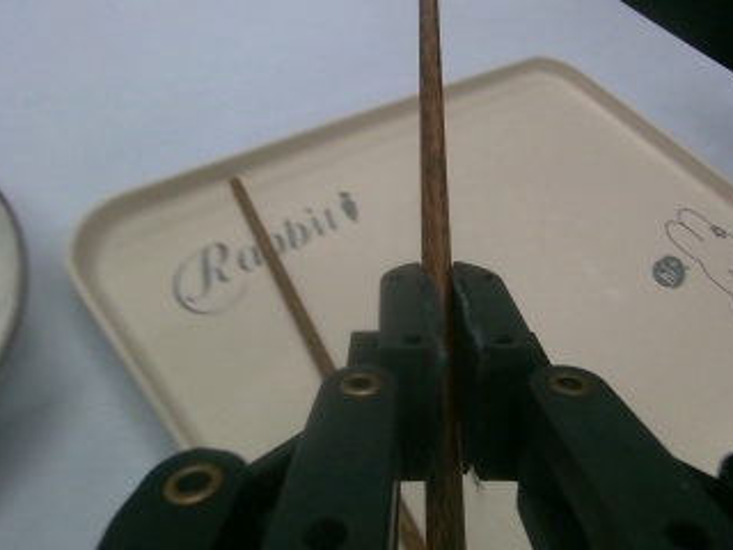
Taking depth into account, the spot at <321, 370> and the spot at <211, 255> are 0.072 m apart.
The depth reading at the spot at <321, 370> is 0.201 m.
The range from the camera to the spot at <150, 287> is 0.207 m.
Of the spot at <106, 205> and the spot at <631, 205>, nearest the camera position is the spot at <106, 205>.
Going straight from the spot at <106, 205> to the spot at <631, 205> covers 0.299 m.
